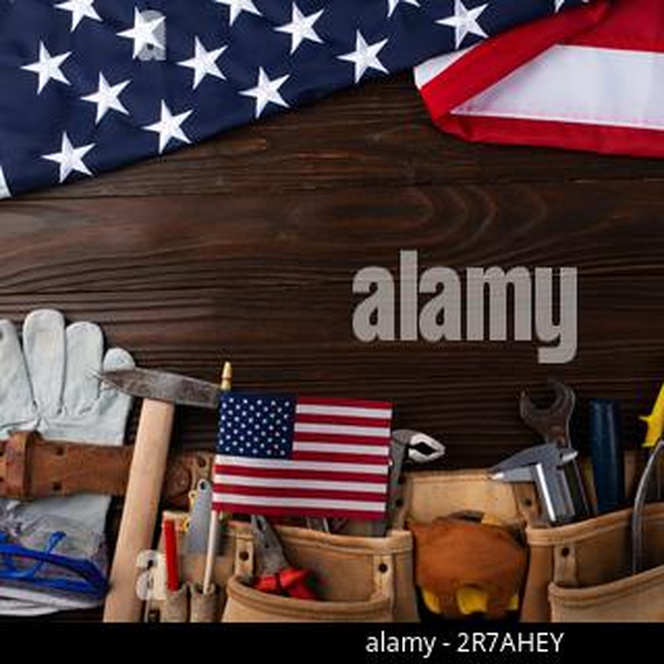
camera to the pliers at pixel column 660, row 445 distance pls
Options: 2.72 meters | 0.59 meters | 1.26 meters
1.26 meters
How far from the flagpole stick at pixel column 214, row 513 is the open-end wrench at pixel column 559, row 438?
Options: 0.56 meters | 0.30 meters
0.30 meters
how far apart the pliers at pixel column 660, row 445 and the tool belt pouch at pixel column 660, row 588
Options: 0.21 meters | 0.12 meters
0.12 meters
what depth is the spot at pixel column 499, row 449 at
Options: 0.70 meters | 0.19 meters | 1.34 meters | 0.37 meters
1.34 meters
